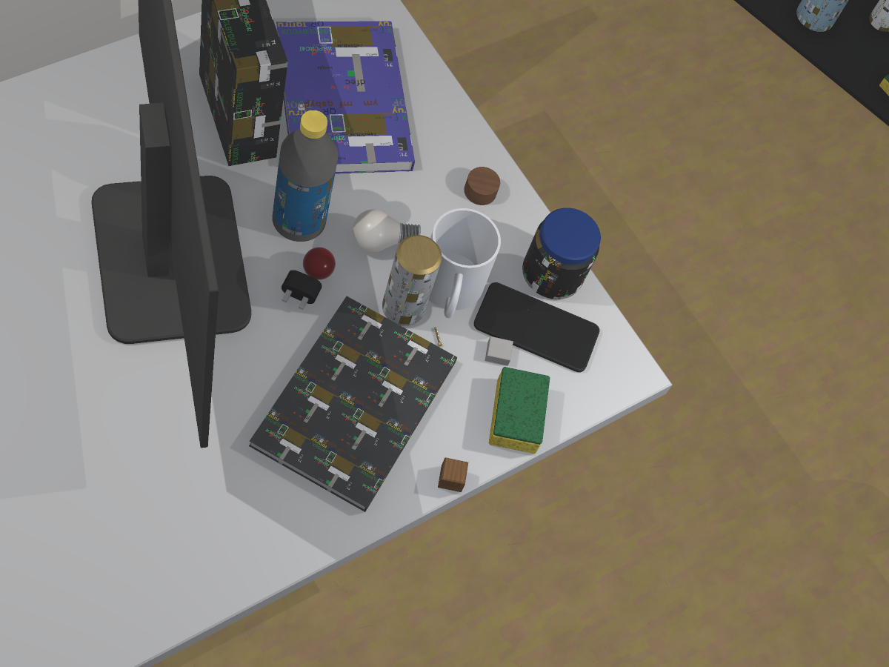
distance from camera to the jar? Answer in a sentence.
Seen from the camera, the jar lies at a depth of 1.74 m.
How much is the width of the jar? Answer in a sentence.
The jar is approximately 0.08 m in width.
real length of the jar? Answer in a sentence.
At full length, the jar measures close to 0.12 m.
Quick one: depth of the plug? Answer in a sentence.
From the lens, the plug is about 1.74 m away.
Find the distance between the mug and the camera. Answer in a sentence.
Seen from the camera, the mug lies at a depth of 1.81 m.
